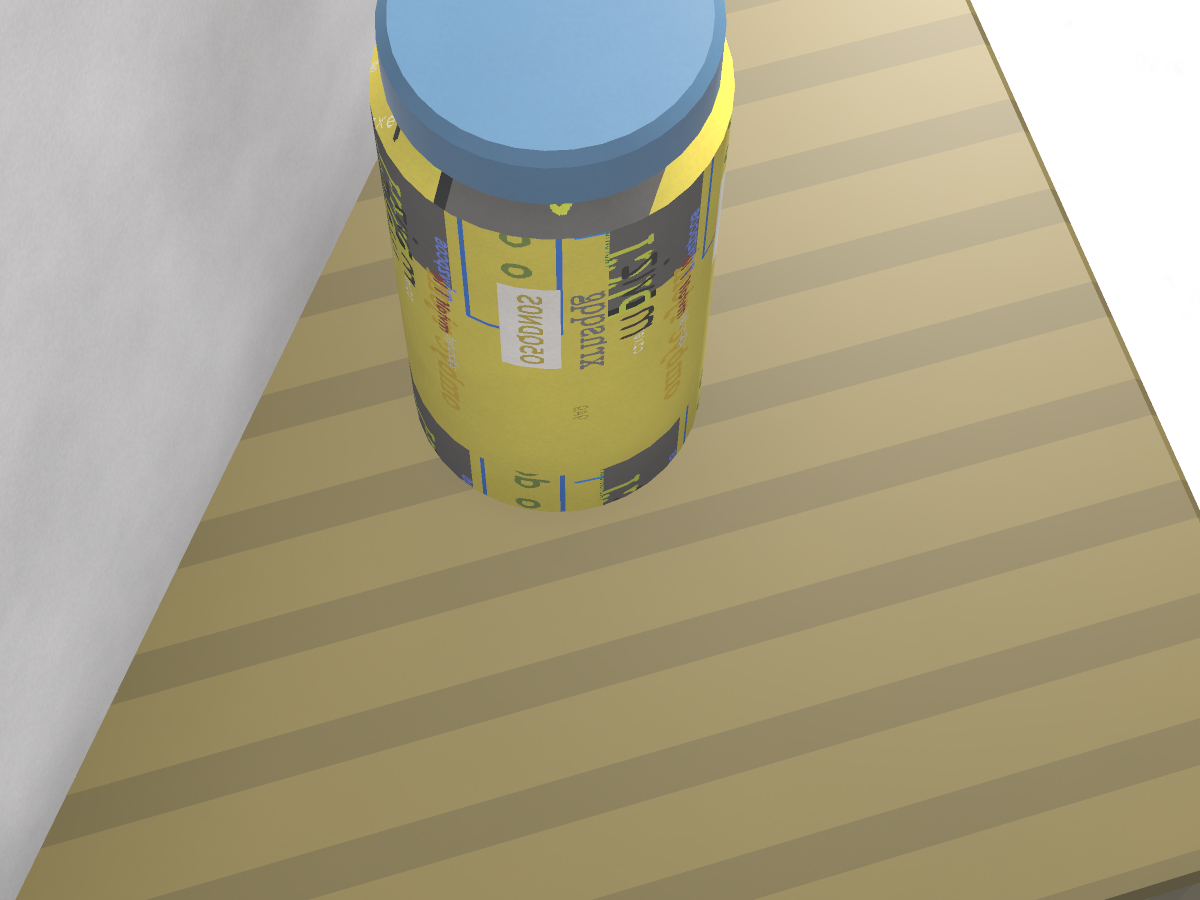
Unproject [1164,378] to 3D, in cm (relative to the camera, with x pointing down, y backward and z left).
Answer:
(-4.5, -141.4, -35.8)

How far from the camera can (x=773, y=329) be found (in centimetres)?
49.6

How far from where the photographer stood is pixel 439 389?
441mm

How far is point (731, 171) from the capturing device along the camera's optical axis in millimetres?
513

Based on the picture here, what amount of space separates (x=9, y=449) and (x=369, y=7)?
149mm

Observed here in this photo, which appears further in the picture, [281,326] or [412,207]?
[281,326]

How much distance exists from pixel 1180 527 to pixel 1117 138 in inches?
41.70

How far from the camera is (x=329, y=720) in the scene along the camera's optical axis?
458 mm

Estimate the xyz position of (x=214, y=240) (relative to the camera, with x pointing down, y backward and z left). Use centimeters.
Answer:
(-4.0, -42.6, 7.4)

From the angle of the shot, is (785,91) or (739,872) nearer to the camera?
(739,872)

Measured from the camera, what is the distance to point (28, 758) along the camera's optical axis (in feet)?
1.385

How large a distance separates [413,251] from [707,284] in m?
0.060

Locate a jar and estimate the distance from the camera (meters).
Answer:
(553, 231), 0.367 meters

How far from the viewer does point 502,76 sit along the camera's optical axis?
35.6 cm

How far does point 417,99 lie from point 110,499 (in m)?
0.110

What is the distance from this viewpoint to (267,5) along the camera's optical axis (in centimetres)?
41.2

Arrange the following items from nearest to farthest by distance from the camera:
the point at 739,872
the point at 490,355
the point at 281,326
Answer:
1. the point at 490,355
2. the point at 739,872
3. the point at 281,326

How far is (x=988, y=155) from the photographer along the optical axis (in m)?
0.516
